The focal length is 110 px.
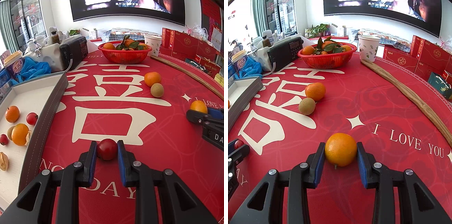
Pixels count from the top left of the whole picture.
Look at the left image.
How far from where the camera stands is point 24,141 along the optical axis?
112 millimetres

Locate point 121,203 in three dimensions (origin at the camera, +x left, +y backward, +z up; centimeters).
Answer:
(-1.1, -8.0, -9.5)

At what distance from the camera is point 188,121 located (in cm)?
14.5

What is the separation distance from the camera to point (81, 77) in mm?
252

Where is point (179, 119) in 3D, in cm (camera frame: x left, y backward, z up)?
(-11.2, -14.8, -1.0)

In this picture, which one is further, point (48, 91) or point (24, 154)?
point (48, 91)

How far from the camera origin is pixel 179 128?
13.7 centimetres

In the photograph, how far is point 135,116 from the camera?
6.17 inches

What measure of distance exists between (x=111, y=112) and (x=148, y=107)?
0.204 ft

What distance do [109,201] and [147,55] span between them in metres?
0.438

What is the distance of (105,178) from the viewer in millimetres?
100

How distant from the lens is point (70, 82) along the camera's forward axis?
24.0cm

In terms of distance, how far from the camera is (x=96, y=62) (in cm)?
31.4

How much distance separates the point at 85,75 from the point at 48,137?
0.185 m

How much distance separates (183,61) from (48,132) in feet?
1.690

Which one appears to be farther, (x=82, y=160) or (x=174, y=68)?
(x=174, y=68)

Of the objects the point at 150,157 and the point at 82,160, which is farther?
the point at 150,157

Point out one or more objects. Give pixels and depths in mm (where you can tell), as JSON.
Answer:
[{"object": "orange", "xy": [20, 132], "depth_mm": 110}, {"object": "grey tray", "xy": [52, 110], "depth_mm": 158}, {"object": "red tablecloth", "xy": [169, 146], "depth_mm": 120}, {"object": "mandarin", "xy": [12, 114]}, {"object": "red tomato", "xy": [107, 149], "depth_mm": 103}, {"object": "red basket", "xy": [124, 54], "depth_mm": 249}]
